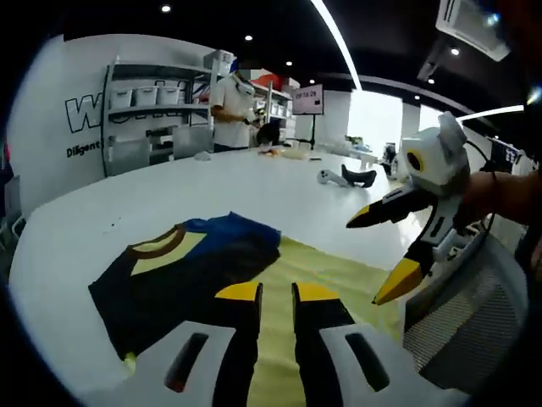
the spot at pixel (331,260) depth - 29 centimeters
the shelves seen at (152,114) observed depth - 199 centimeters
person (x, y) - (230,110)
